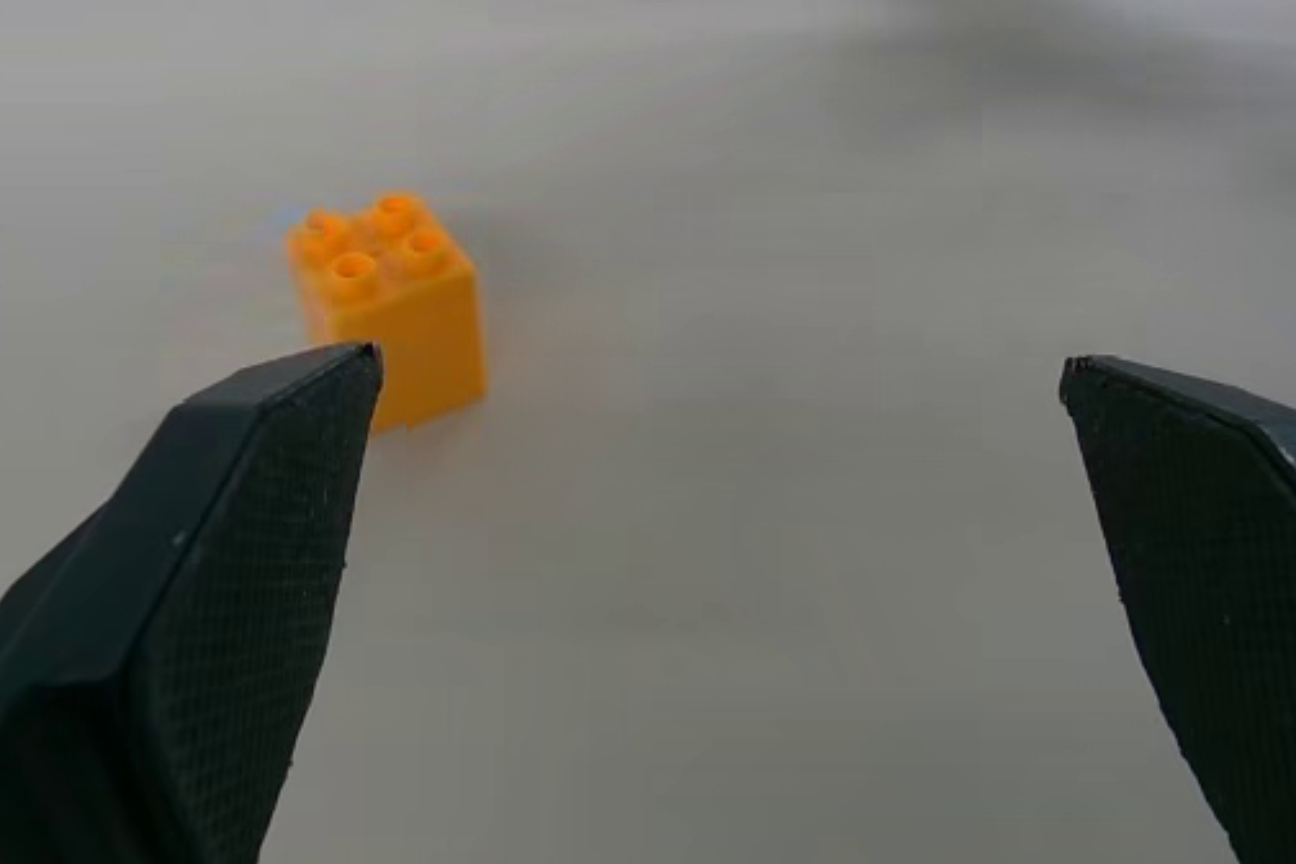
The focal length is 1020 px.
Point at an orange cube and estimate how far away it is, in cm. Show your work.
Pixel: (381, 276)
Opposite edges: (367, 206), (421, 420)
Apparent size = √((421 − 367)² + (420 − 206)²) = 221 px
True size ≈ 4.9 cm
Distance = focal length × true size ÷ apparent size = 1020 × 4.9 ÷ 221 = 22.6 cm
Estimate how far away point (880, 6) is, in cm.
39.5
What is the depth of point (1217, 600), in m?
0.074
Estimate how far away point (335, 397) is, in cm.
8.9
